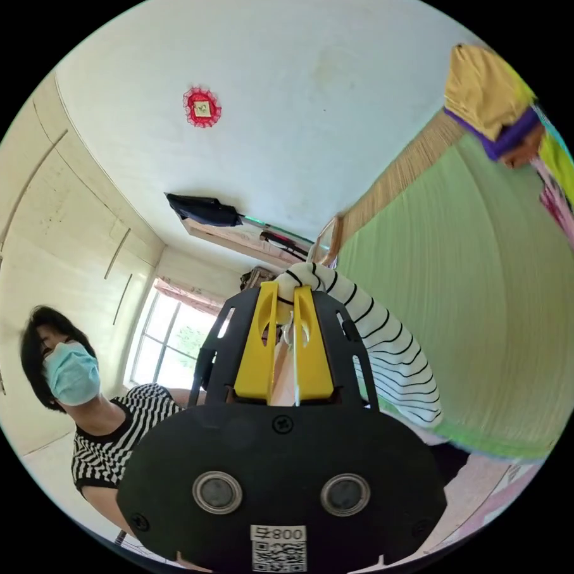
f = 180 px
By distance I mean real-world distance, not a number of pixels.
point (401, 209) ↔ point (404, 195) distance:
6.9 centimetres
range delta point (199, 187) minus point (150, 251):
-156.5 centimetres
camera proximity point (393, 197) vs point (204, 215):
point (393, 197)
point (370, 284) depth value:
68.6 centimetres
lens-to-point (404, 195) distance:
58.1 centimetres
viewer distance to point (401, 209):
59.1 centimetres
